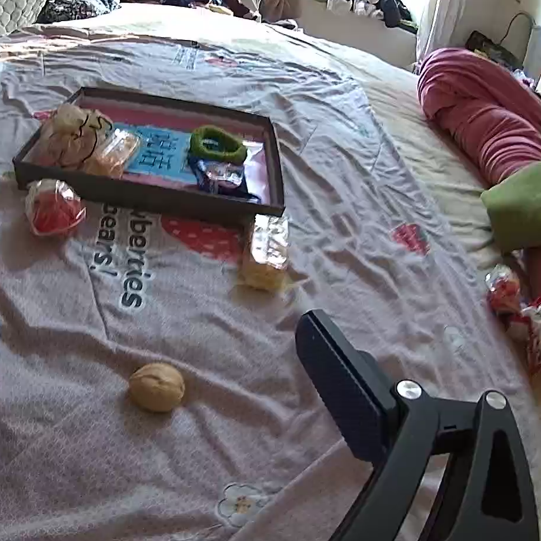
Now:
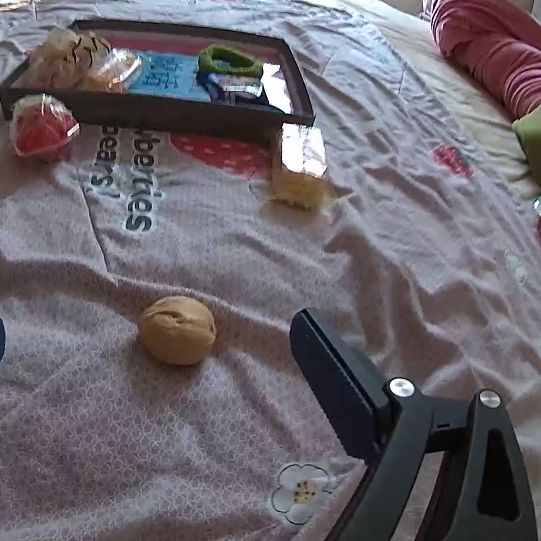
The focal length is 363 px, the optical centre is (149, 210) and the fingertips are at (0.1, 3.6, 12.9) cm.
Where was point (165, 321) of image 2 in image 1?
[149, 382]
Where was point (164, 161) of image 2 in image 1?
[155, 243]
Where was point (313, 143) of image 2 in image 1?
[279, 235]
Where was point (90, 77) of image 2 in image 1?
[95, 160]
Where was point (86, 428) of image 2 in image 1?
[91, 452]
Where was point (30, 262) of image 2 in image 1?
[48, 329]
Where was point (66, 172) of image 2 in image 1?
[74, 249]
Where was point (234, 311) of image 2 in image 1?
[199, 376]
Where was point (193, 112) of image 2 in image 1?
[181, 199]
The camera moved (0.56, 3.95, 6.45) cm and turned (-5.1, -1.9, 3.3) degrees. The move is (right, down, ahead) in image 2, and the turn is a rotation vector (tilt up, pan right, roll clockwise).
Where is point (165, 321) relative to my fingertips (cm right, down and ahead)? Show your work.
Match in image 1: (149, 382)
Lens distortion: too large to triangulate
Depth ≈ 15.1 cm
Right of the camera ≈ 0.7 cm
Down from the camera ≈ 4.8 cm
From the fingertips = (right, down, depth) - fingertips = (0.7, 4.8, 15.1) - (0.1, 3.6, 12.9) = (0.6, 1.2, 2.2) cm
Between the fingers? no
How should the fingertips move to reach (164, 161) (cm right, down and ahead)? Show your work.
Match in image 1: (155, 243)
Lens distortion: small
Without the rotation = (155, 243) rotated by (5.1, 1.9, -3.3) degrees = (168, 210)
Parallax in y = 210 - 161 = 49 px
Pixels from centre = 210 - 210 = 0 px
Depth = (focal length × move down - pixels from centre × move ahead) / parallax = (363 × 3.95 - 0 × 6.45) / 49 = (1433.85 - 0) / 49 = 1433.85 / 49 = 29.3 cm
Right of the camera = (x - centre x) × depth / focal length = (164 - 149) × 29.3 / 363 = 1.2 cm
Down from the camera = (y - centre y) × depth / focal length = (161 - 210) × 29.3 / 363 = -4.0 cm
From the fingertips = (right, down, depth) - fingertips = (1.2, -4.0, 29.3) - (0.1, 3.6, 12.9) = (1.1, -7.6, 16.4) cm
Between the fingers? no
